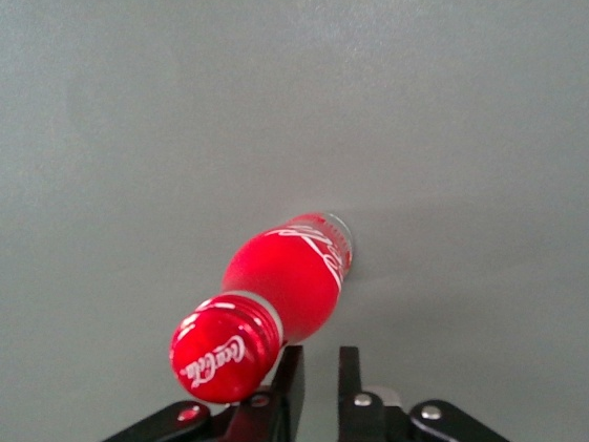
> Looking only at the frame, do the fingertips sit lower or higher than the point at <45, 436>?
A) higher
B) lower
A
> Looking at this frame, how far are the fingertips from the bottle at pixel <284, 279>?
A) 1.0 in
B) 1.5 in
B
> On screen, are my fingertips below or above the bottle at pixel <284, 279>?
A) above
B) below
B
